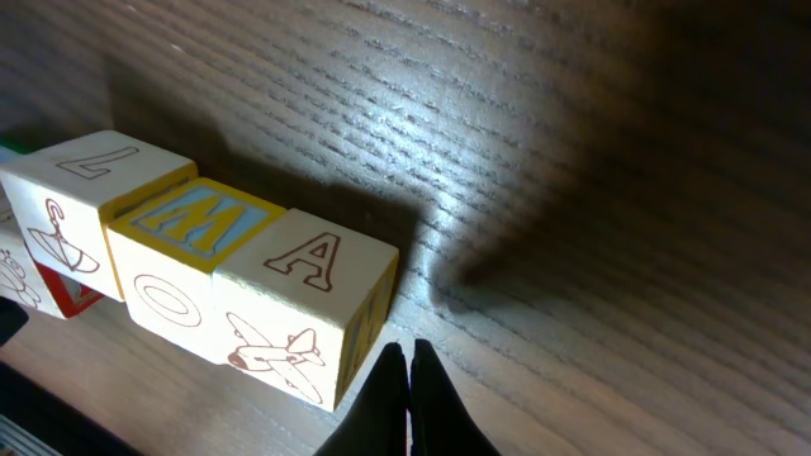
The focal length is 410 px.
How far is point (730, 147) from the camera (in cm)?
6.6
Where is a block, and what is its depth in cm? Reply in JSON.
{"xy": [302, 283], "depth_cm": 8.3}
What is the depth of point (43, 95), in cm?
12.0
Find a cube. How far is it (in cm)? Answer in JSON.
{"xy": [181, 233], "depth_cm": 9.1}
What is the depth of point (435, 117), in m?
0.08
